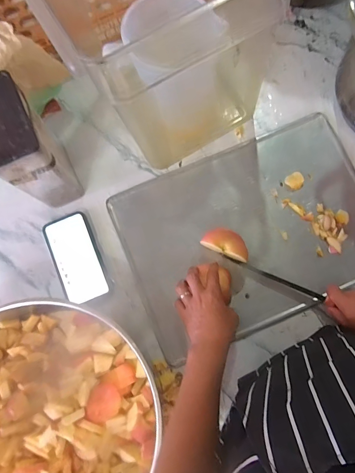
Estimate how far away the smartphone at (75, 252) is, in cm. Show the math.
Opposite edges: (62, 217), (92, 300)
Physical size across the line of sight ≈ 15.8 cm
Size in the image = √((92 - 62)² + (300 - 217)²) = 88 px
Focal length ≈ 330 px
Depth = focal length · physical size / size in the image = 330 · 15.8 / 88 = 59.2 cm
